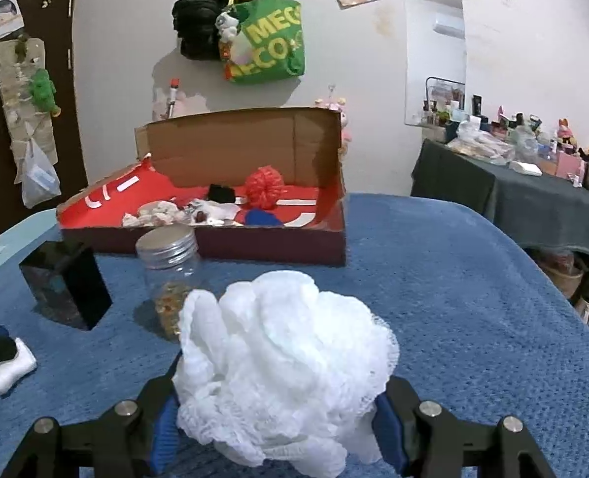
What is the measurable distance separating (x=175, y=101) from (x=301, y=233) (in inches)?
48.77

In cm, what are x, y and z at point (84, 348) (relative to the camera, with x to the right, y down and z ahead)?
(-16.3, 8.1, 18.1)

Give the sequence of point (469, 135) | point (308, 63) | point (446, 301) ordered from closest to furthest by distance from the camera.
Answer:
1. point (446, 301)
2. point (469, 135)
3. point (308, 63)

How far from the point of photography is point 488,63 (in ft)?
3.367

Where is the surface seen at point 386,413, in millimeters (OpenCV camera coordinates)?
(28, 51, 76)

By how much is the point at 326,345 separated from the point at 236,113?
47.2cm

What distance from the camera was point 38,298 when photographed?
195 millimetres

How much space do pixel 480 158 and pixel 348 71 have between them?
0.662m

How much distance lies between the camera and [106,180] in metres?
0.402

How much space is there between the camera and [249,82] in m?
1.134

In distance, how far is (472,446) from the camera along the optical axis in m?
0.058

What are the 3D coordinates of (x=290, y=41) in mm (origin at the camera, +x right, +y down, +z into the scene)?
(-3, -786, 1007)

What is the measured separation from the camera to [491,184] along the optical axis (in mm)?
664

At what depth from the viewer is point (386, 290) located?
0.835ft

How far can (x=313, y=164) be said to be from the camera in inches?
19.59

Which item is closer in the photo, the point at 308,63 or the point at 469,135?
the point at 469,135

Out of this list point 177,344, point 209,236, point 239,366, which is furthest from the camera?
point 209,236

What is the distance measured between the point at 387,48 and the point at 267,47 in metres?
0.516

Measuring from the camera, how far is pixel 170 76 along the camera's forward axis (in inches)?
47.93

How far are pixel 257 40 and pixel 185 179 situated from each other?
81.5 cm

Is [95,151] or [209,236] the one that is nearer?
[209,236]

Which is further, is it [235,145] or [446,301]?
[235,145]

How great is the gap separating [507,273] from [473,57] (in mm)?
1313
